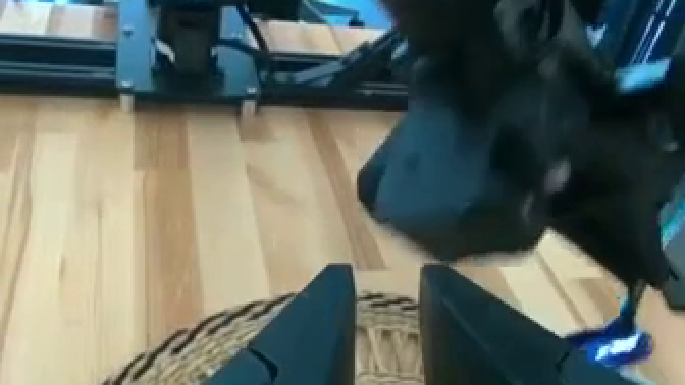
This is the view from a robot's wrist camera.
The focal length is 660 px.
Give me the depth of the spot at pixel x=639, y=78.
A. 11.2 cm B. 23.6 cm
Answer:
B. 23.6 cm
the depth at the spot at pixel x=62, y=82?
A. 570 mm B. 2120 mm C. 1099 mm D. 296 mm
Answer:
A. 570 mm
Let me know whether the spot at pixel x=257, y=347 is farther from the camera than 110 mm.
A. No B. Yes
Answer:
A. No
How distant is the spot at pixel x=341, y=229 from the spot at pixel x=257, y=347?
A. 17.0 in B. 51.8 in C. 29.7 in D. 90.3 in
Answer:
A. 17.0 in
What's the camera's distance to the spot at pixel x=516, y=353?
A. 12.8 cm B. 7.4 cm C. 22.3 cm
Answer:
B. 7.4 cm
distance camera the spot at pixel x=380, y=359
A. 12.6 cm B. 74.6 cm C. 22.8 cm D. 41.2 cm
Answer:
D. 41.2 cm
